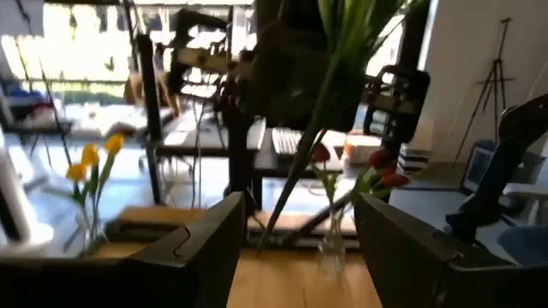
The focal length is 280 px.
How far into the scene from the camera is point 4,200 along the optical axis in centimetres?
181.3

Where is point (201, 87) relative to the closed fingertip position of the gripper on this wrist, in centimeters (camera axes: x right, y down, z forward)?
(-6.8, -7.2, 10.3)

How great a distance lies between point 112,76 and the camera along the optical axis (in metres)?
3.12

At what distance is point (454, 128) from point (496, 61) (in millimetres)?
765

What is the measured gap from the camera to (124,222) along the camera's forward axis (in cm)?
81.6

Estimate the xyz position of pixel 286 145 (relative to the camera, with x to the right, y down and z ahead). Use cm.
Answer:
(4.2, -4.9, 121.4)

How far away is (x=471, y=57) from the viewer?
2.82 metres

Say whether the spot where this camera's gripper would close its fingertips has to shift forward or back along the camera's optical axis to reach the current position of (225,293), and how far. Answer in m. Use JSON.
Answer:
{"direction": "back", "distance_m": 0.030}

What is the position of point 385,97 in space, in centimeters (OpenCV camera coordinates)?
(8.6, -4.7, 21.8)

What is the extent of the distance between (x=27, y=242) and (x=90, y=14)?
2295 mm

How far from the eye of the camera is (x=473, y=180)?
2.88m

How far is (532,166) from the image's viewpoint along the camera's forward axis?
2502 millimetres

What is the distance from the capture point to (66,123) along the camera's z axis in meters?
1.95

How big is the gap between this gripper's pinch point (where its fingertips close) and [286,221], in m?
0.73

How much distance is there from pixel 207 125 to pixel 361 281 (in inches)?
36.46

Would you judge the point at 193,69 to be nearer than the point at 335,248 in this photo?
Yes

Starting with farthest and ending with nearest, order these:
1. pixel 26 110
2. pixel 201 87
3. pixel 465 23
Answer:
pixel 465 23 → pixel 26 110 → pixel 201 87

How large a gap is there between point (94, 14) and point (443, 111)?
12.825ft

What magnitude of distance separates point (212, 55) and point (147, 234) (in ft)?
2.35

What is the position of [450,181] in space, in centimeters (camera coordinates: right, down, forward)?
(196.1, 28.0, 309.9)

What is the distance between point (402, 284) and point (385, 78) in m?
0.19

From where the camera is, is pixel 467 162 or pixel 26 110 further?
pixel 467 162

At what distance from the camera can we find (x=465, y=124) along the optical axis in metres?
3.07

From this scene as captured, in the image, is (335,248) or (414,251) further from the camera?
(335,248)

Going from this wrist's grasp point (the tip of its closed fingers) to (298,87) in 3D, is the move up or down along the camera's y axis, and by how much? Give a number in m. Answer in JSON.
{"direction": "up", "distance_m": 0.063}

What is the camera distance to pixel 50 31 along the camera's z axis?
2.85 meters

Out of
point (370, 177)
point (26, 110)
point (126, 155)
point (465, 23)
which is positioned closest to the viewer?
point (370, 177)
